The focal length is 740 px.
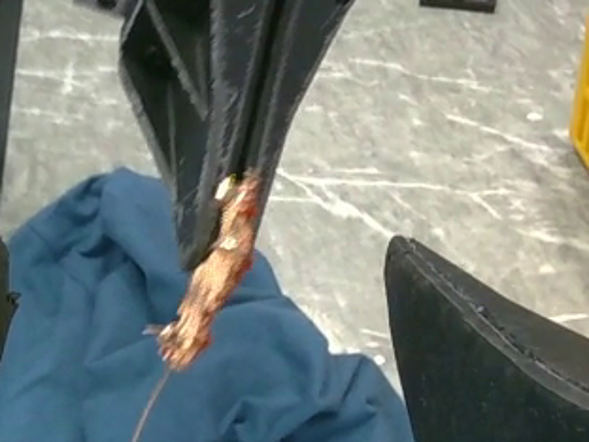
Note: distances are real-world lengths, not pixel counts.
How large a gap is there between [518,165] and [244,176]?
43.7 centimetres

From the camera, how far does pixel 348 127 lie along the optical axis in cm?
60.9

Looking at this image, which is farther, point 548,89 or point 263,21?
point 548,89

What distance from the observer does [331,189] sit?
56.8 centimetres

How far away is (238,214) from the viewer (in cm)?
17.4

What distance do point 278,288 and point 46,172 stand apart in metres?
0.226

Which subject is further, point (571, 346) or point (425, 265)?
point (425, 265)

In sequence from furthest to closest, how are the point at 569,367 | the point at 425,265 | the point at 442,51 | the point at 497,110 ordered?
the point at 442,51 > the point at 497,110 > the point at 425,265 > the point at 569,367

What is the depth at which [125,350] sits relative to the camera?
0.417 meters

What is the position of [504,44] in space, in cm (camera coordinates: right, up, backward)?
(18.6, 15.8, -67.0)

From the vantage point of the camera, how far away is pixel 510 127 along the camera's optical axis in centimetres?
60.7

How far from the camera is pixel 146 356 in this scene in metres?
0.412

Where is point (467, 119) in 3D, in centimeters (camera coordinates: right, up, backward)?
(13.9, 8.3, -61.2)

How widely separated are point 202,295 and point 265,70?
6.0 centimetres

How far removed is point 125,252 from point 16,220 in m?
0.136

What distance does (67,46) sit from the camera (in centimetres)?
68.1

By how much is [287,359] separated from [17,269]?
215 millimetres

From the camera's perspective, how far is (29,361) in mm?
466

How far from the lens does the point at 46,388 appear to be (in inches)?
17.83

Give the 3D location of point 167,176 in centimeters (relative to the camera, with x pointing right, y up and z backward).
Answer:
(-3.6, 1.2, -20.4)

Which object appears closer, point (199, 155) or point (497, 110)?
point (199, 155)

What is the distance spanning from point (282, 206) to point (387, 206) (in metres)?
0.078

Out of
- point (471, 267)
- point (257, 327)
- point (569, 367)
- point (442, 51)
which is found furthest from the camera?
point (442, 51)
